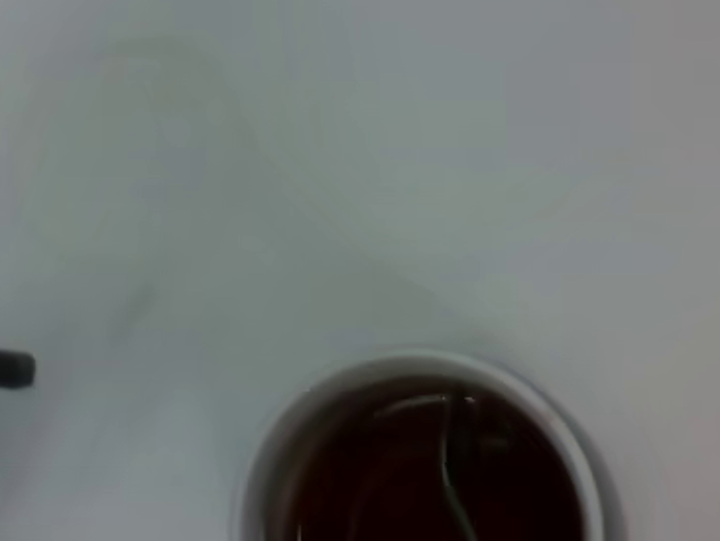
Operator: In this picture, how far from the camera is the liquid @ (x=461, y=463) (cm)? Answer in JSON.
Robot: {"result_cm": 32.9}
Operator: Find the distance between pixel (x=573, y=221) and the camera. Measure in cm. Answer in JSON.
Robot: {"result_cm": 35.4}
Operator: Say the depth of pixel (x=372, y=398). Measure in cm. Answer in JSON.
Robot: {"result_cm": 32.8}
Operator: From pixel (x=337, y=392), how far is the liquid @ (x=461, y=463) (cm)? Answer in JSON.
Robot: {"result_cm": 3.9}
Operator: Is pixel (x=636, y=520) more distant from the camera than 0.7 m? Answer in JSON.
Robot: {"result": false}
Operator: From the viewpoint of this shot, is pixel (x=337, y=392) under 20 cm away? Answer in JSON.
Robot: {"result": false}
